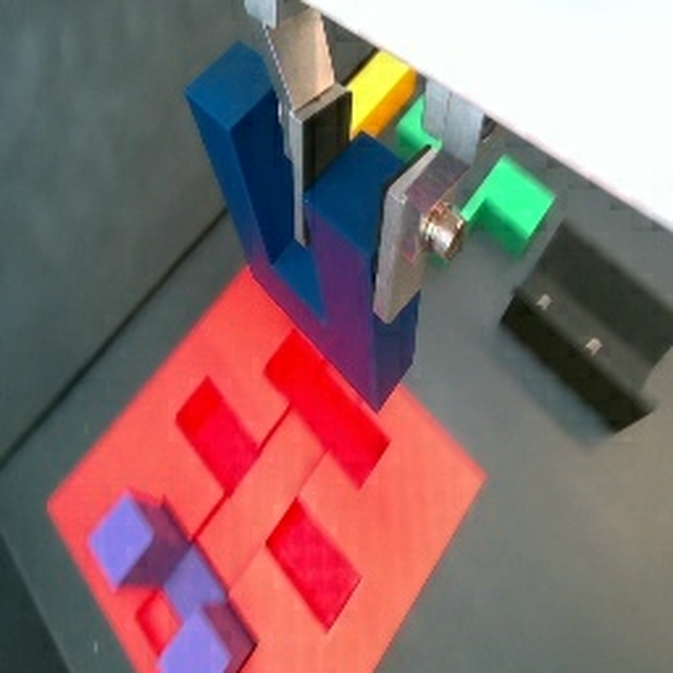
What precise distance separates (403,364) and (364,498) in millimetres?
115

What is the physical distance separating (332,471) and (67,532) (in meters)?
0.197

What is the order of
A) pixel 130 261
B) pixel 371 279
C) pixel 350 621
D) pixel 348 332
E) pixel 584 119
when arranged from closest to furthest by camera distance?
pixel 584 119 < pixel 371 279 < pixel 348 332 < pixel 350 621 < pixel 130 261

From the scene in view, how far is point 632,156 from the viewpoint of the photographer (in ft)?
0.203

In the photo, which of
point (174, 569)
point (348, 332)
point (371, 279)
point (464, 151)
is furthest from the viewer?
point (174, 569)

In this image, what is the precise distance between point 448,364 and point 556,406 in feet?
0.317

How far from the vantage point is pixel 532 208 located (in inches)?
15.37

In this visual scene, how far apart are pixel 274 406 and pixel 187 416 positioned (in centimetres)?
7.5

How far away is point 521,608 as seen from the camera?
0.315 metres

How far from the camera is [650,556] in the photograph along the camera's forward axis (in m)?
0.321

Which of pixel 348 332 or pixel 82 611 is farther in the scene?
pixel 82 611

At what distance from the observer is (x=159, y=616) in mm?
287

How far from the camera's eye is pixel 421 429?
1.011ft

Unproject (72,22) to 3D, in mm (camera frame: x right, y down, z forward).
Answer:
(-218, -202, 346)

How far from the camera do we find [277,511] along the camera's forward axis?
30.5cm

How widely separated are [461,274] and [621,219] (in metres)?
0.174

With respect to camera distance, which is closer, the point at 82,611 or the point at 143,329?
the point at 82,611

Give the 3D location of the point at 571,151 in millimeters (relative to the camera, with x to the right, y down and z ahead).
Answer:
(40, -23, 67)

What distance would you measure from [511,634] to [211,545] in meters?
0.231

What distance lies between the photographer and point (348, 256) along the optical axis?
139 mm

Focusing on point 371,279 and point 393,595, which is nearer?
point 371,279

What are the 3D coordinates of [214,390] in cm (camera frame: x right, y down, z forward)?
(-9.7, 3.2, 34.8)

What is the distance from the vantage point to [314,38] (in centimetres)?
12.6
